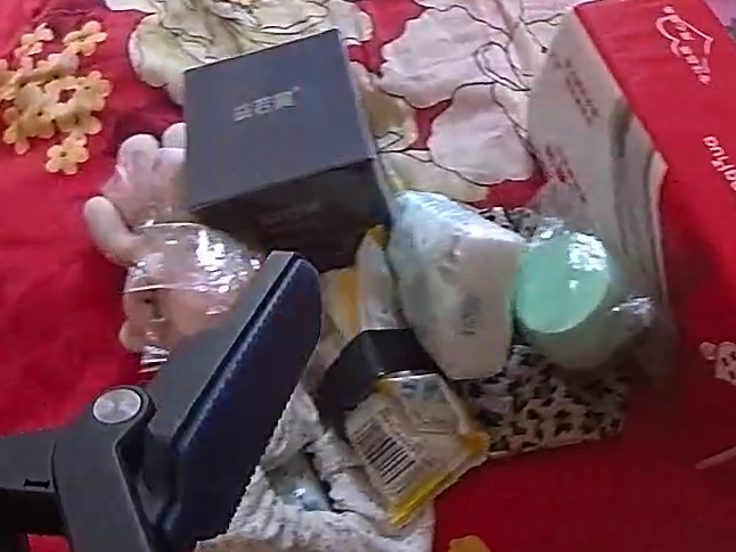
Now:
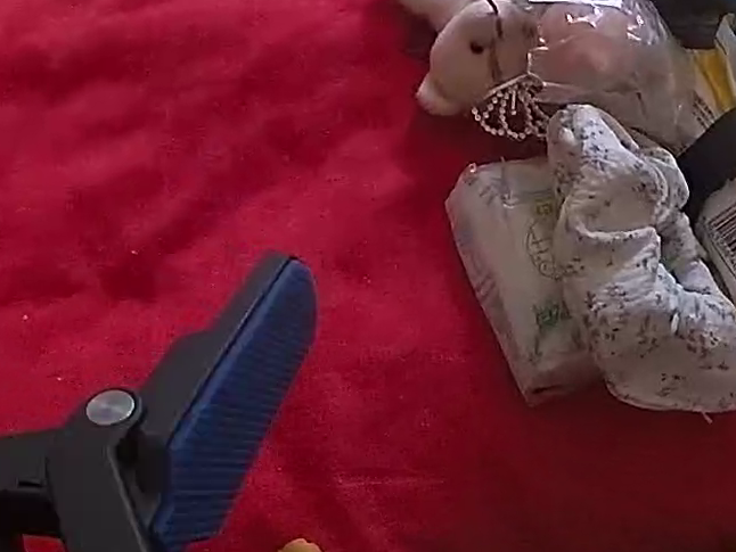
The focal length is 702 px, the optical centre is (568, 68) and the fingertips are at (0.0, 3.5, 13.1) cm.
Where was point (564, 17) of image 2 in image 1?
[165, 298]
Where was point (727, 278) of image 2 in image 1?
[374, 484]
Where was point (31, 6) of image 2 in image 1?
out of view
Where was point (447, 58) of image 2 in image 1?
[132, 305]
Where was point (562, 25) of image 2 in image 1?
[165, 304]
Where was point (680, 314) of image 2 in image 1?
[292, 535]
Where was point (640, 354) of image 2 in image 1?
out of view
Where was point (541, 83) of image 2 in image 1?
[159, 351]
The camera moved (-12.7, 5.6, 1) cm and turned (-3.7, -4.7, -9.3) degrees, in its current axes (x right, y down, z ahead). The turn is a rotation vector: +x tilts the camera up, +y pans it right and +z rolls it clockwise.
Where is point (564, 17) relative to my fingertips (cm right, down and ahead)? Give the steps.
In image 1: (165, 298)
Lens distortion: too large to triangulate
Depth ≈ 20.3 cm
Right of the camera = (x - centre x) · depth / focal length = (564 - 568) · 20.3 / 702 = -0.1 cm
Down from the camera = (y - centre y) · depth / focal length = (17 - 68) · 20.3 / 702 = -1.5 cm
From the fingertips = (right, down, depth) - fingertips = (-0.1, -1.5, 20.3) - (0.0, 3.5, 13.1) = (-0.1, -5.0, 7.2) cm
Between the fingers? no
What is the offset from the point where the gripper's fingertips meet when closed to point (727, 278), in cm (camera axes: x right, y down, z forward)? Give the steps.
In image 1: (374, 484)
Lens distortion: too large to triangulate
Depth ≈ 21.9 cm
Right of the camera ≈ 5.2 cm
Down from the camera ≈ 6.9 cm
From the fingertips = (right, down, depth) - fingertips = (5.2, 6.9, 21.9) - (0.0, 3.5, 13.1) = (5.2, 3.4, 8.8) cm
Between the fingers? no
